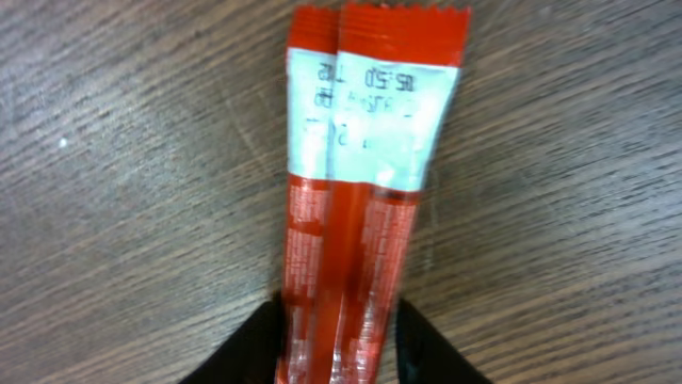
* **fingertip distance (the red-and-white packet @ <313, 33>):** 2.8 inches
